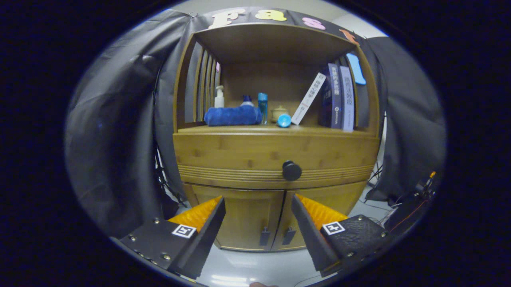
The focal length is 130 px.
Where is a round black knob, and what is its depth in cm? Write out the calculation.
Location: (292, 170)
Opposite edges: (282, 171), (302, 171)
Size in the image = 302 - 282 = 20 px
True size ≈ 3.6 cm
Distance from the camera = focal length × true size / size in the image = 130 × 3.6 / 20 = 23.4 cm
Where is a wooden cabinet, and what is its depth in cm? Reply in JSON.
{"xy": [275, 159], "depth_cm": 24.2}
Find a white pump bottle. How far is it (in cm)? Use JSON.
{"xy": [219, 97], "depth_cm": 44.1}
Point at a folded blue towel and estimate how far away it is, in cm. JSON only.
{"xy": [232, 115], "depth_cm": 35.2}
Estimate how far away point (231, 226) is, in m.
0.30
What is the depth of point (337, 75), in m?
0.26
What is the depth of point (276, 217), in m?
0.29
